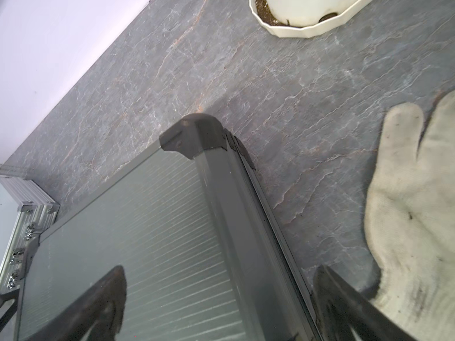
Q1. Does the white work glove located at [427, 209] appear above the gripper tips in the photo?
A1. Yes.

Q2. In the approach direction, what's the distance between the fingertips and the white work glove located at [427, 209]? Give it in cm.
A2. About 6.2 cm along the axis.

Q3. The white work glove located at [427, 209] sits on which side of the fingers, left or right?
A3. Going by the photo, right.

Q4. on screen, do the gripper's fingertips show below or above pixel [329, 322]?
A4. In the picture, the gripper's fingertips are above pixel [329, 322].

